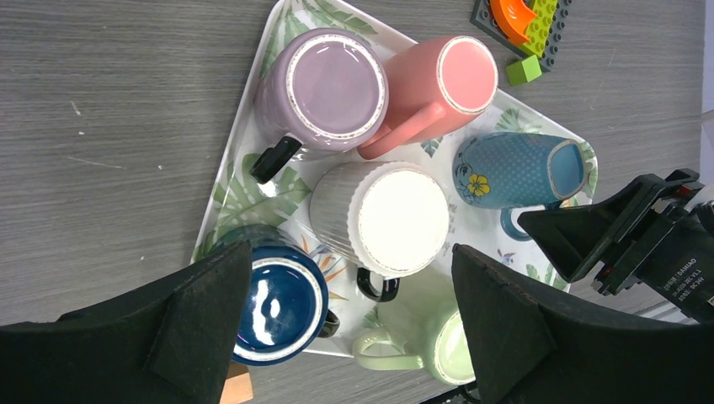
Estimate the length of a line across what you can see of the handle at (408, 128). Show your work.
Actual size ≈ 7.8 cm
Edges: (362, 157), (442, 107)
Size in pixels = √((442 - 362)² + (157 - 107)²) = 94 px
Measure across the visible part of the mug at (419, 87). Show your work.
Actual size ≈ 7.2 cm
Edges: (407, 50), (436, 136)
Size in pixels = √((436 - 407)² + (136 - 50)²) = 91 px
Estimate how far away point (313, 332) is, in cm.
25.2
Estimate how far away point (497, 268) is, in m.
0.108
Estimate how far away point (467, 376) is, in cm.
30.8
